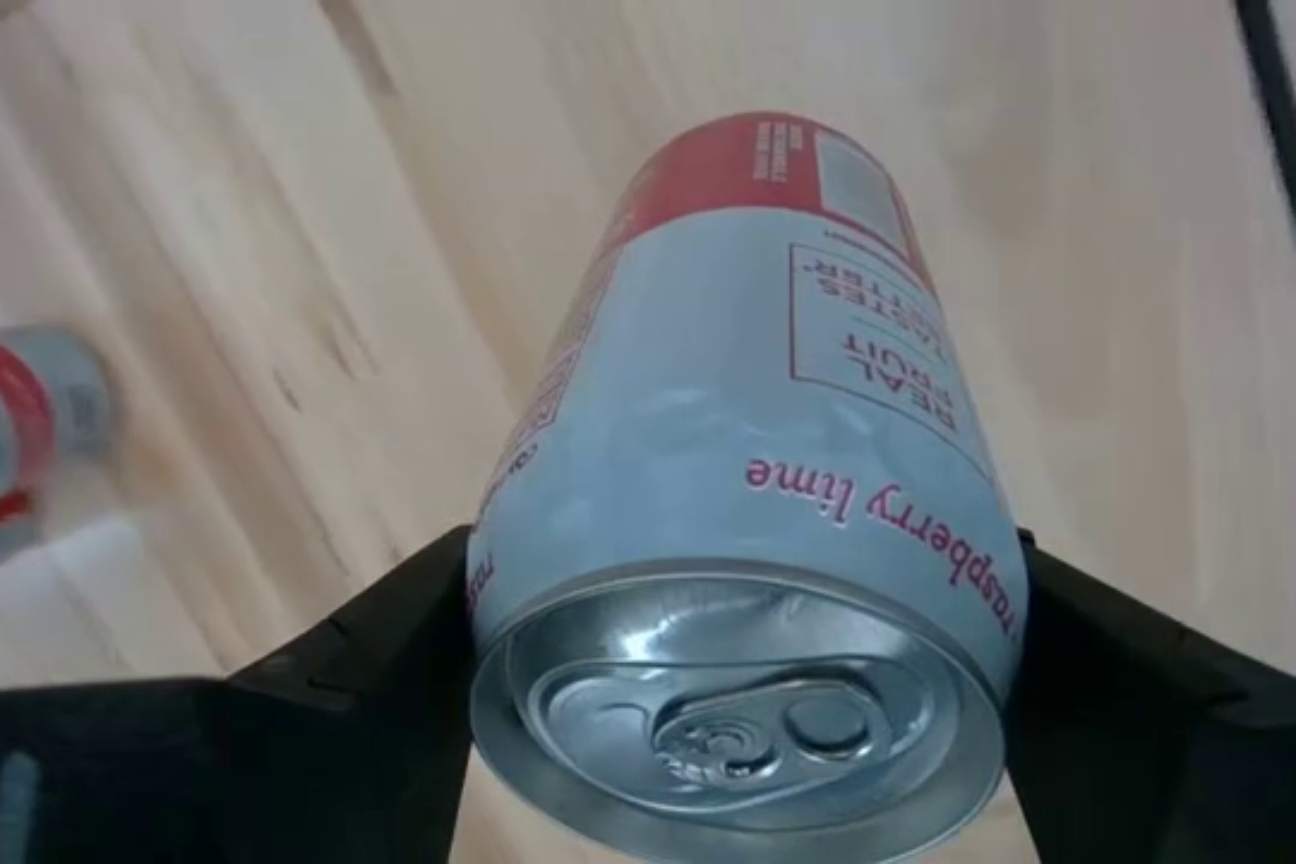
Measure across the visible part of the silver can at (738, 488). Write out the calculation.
Actual size ≈ 5.5 cm
Edge pixels: (488, 488), (997, 488)
Apparent size = 997 - 488 = 509 px
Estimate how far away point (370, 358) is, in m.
0.284
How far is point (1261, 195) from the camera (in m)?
0.190
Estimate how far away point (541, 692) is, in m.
0.081
